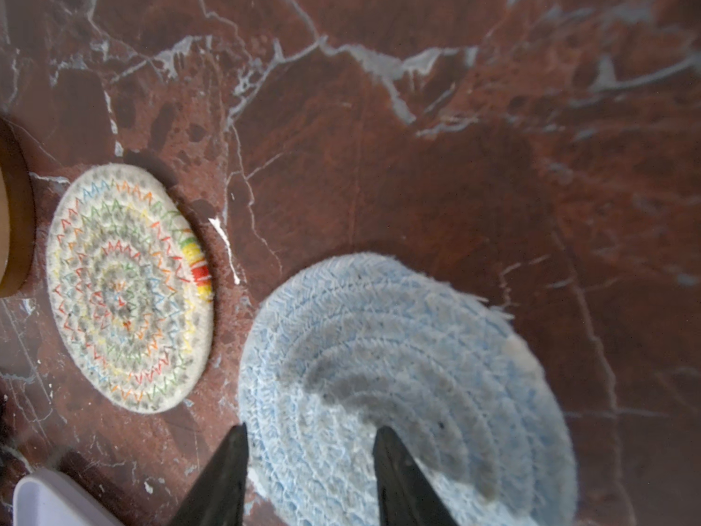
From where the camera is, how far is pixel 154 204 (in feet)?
0.388

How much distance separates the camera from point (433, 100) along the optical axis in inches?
3.68

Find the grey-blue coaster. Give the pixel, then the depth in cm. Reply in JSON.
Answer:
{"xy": [404, 365], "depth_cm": 10.0}

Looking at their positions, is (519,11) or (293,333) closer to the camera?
(519,11)

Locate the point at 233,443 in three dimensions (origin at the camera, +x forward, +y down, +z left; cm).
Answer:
(8.1, 4.4, 3.1)

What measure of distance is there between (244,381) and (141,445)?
0.286ft

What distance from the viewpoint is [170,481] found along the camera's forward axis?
0.482ft

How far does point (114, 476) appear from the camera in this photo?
160 millimetres

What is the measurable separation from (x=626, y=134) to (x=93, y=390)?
0.237 m

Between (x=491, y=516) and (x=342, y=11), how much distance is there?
0.478 feet

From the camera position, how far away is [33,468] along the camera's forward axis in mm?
187

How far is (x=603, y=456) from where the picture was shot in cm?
9.4

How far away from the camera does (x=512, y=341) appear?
0.297 ft

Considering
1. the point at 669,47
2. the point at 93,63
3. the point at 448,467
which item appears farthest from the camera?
the point at 93,63

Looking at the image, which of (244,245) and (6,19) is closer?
(244,245)

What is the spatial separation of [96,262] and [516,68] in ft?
0.567

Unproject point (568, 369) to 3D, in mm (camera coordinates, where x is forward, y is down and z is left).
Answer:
(94, 26, -57)

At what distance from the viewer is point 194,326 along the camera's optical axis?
120mm
